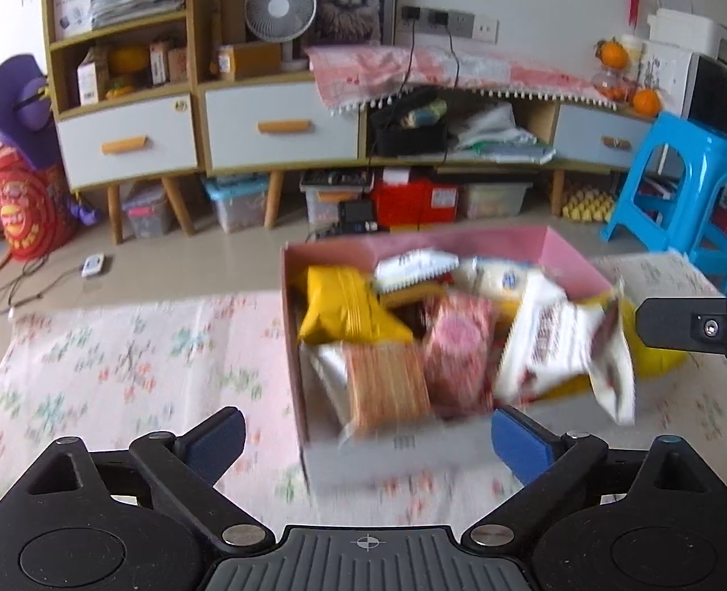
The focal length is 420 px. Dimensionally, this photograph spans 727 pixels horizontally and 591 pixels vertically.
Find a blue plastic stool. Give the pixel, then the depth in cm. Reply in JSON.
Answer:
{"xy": [692, 190], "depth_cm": 80.3}

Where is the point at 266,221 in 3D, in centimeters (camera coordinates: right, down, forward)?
(-26.0, -20.0, 111.2)

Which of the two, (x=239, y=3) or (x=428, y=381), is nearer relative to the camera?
(x=428, y=381)

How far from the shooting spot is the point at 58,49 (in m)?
0.70

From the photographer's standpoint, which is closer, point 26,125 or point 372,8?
point 26,125

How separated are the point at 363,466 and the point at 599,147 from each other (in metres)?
1.25

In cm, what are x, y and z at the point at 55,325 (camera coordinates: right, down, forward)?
(-28.3, 2.5, 31.3)

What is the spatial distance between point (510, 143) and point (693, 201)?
51.9cm

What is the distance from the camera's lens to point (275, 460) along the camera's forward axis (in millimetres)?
232

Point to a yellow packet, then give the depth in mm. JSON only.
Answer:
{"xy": [346, 309], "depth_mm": 268}

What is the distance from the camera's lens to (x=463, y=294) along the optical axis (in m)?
0.27

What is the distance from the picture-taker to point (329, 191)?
1.06 meters

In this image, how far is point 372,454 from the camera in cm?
19.8

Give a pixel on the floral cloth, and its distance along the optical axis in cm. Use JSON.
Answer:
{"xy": [114, 361], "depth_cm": 28.8}

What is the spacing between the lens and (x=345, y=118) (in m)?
0.95

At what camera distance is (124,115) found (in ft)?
2.70

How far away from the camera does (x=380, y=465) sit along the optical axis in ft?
0.68

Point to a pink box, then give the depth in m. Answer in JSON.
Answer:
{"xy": [550, 247], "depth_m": 0.374}

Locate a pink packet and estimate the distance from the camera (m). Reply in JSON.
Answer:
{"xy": [460, 349], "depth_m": 0.234}

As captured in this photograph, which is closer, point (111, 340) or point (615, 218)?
point (111, 340)

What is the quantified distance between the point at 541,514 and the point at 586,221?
1402 mm

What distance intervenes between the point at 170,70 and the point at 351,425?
1.08 m
